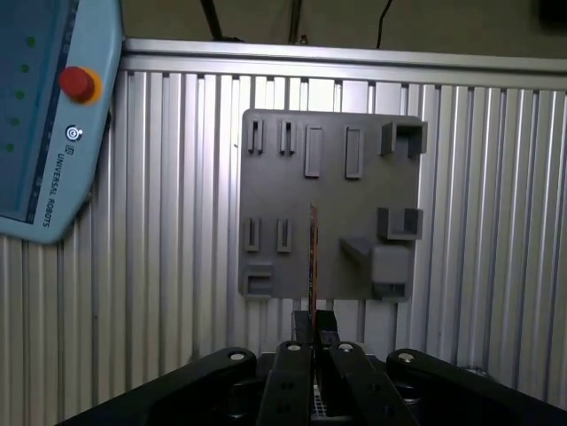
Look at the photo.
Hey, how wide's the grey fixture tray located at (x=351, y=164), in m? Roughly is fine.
0.20 m.
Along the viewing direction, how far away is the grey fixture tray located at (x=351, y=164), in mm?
398 mm.
